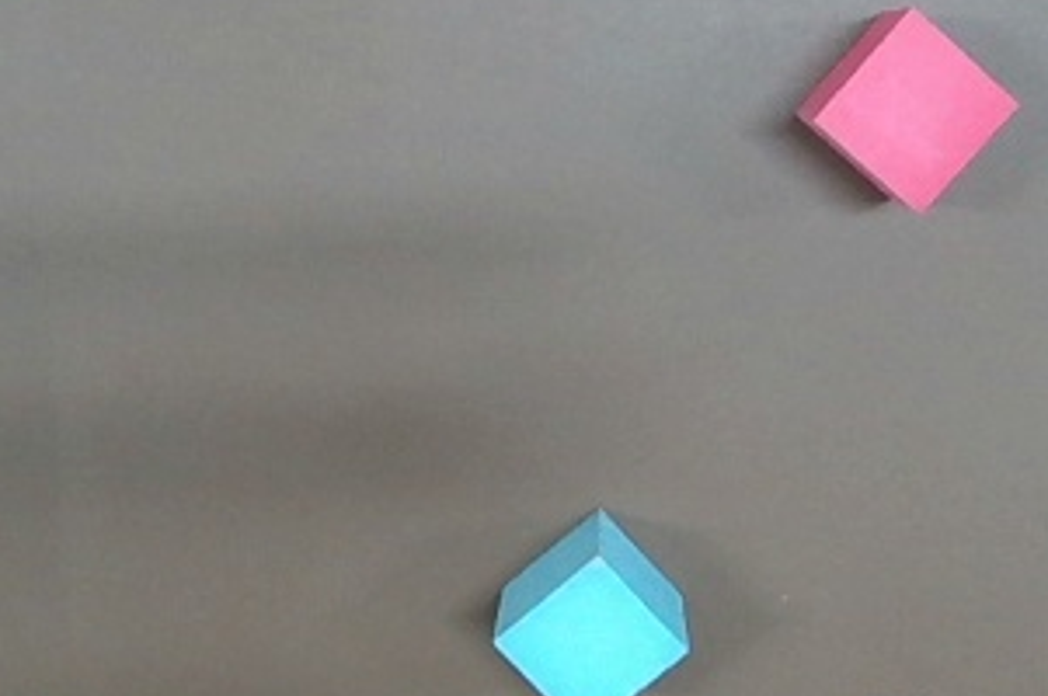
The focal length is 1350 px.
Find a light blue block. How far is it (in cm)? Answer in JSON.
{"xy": [593, 624], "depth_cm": 57.3}
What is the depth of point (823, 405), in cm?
61.6
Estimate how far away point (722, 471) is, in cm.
62.1
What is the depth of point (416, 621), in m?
0.64
